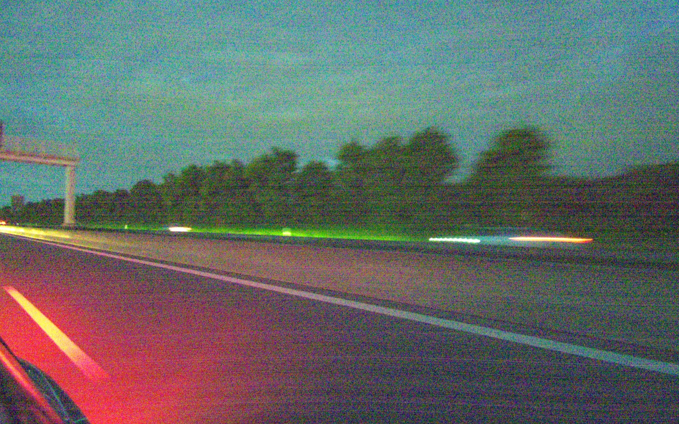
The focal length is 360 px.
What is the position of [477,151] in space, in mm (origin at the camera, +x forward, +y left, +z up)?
(28881, -11065, 4760)

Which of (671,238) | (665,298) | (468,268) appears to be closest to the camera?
(665,298)

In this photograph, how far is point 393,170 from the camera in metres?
33.7

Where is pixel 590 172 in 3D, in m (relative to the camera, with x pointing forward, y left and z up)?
(25.44, -17.68, 2.71)

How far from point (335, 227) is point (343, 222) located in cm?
112

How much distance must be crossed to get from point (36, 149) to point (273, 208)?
24359 mm

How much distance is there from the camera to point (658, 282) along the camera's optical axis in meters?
3.97

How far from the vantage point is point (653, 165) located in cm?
2393

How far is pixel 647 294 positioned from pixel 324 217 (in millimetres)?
37061

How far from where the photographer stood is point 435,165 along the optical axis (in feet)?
105

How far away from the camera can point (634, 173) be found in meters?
23.1

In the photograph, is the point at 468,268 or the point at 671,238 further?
the point at 671,238

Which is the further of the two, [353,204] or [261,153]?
[261,153]

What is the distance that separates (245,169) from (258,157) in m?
2.39

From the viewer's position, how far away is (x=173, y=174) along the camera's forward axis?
72.6 m

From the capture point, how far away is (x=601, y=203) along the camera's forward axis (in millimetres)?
24033

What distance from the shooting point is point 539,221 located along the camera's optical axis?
26450mm

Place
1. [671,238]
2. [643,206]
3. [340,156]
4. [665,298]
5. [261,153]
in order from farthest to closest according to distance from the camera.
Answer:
[261,153] → [340,156] → [643,206] → [671,238] → [665,298]

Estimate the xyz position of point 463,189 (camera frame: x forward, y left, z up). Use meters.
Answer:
(29.83, -10.26, 1.84)

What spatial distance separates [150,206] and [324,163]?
157 feet

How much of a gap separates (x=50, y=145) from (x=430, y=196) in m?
31.8

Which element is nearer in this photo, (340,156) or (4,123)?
(4,123)

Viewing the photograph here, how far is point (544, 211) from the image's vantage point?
1033 inches
